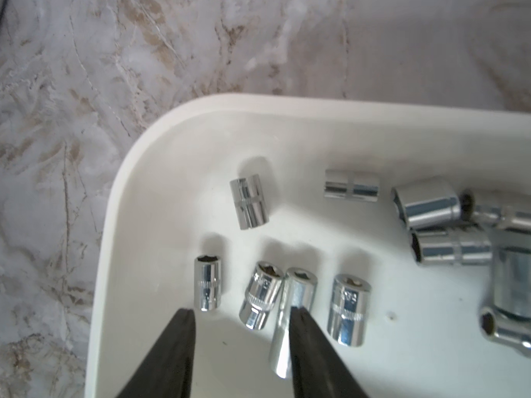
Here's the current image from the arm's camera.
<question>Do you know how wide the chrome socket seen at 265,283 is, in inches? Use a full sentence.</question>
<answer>Width-wise, the chrome socket seen at 265,283 comes in at 0.7 in.</answer>
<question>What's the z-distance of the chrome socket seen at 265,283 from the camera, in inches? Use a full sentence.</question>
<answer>The estimated depth of the chrome socket seen at 265,283 from the camera is 5.5 in.</answer>
